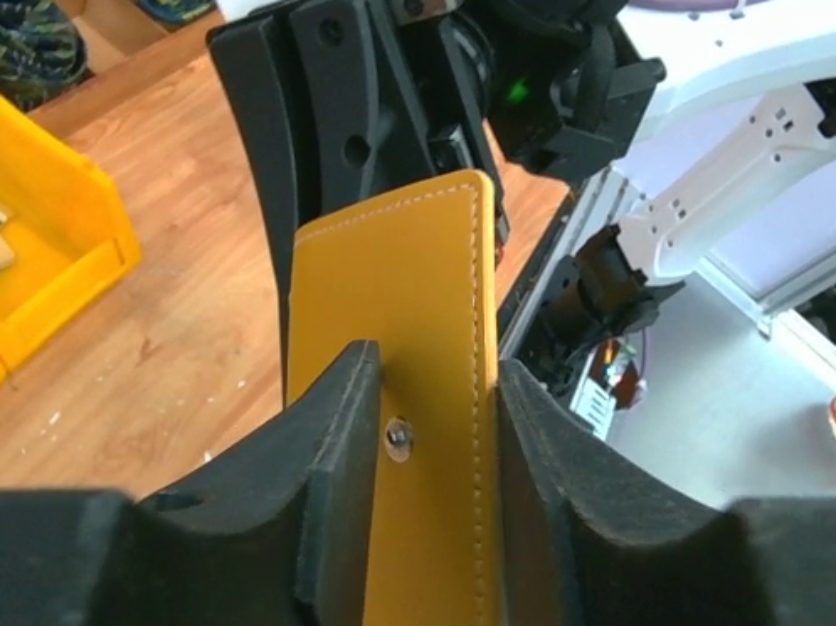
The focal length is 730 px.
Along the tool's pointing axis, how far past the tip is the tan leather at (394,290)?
~0.5 in.
